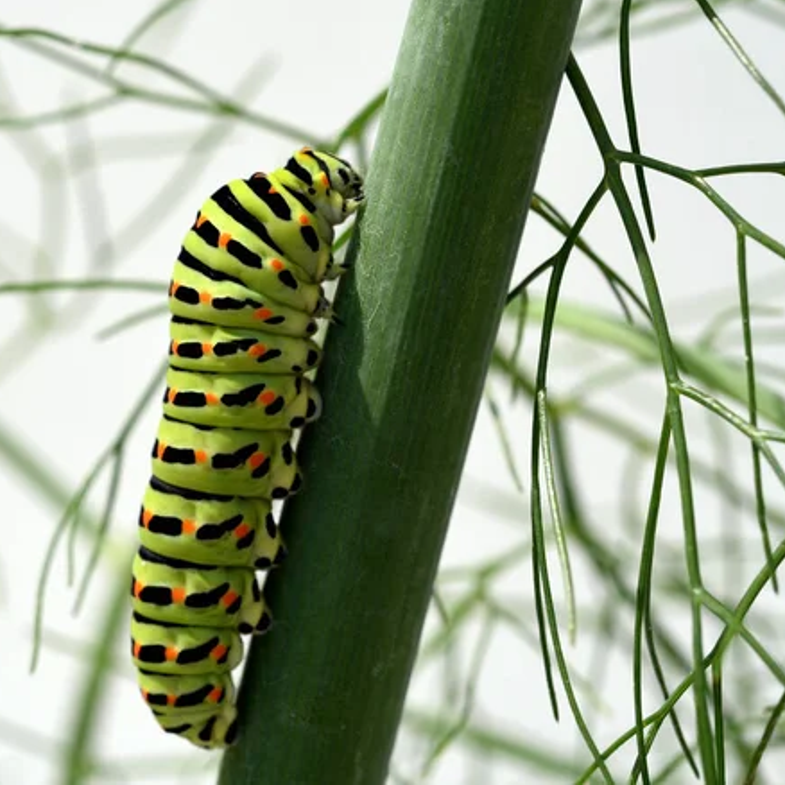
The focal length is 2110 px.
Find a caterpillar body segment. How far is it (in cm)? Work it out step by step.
Position in the image: (228, 429)
Edge pixels: (169, 730), (303, 149)
Size in pixels = √((303 − 169)² + (730 − 149)²) = 596 px
Actual size ≈ 4.0 cm
Distance from the camera = focal length × actual size ÷ size in pixels = 2110 × 4.0 ÷ 596 = 14.2 cm
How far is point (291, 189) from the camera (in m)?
0.14
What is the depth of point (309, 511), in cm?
13.0
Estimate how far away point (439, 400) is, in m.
0.12
